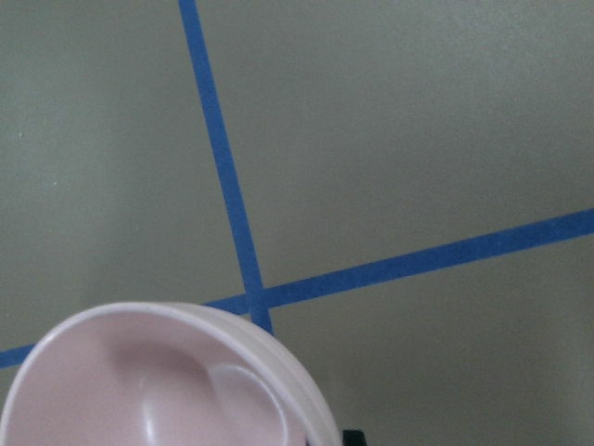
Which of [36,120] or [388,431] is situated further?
[36,120]

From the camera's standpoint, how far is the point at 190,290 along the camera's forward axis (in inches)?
8.83

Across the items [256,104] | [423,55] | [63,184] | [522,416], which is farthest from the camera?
[63,184]

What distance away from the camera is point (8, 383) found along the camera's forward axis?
10.02 inches

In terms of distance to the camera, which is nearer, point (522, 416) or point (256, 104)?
point (522, 416)

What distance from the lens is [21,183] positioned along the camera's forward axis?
0.861 feet

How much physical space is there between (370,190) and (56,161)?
0.188m

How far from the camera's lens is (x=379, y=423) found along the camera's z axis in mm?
193

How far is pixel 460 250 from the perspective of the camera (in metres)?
0.188

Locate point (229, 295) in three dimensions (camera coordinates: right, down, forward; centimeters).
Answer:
(-3.4, 3.7, 21.8)

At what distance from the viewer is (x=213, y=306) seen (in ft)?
0.723

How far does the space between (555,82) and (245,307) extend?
0.568 feet

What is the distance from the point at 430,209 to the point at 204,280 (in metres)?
0.117

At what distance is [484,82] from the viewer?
189 mm

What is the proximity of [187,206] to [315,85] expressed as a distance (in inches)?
3.58

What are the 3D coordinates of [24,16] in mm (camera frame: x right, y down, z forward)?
(-174, -131, 271)

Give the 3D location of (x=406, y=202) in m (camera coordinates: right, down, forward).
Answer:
(0.050, -0.009, 0.196)

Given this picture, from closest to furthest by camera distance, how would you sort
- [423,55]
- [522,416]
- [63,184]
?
1. [522,416]
2. [423,55]
3. [63,184]

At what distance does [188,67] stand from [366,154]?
11.0 centimetres

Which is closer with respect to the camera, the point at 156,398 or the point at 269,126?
the point at 156,398

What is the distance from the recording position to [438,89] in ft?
0.639

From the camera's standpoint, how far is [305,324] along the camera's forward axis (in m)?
0.206

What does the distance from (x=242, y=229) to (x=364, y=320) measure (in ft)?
0.246
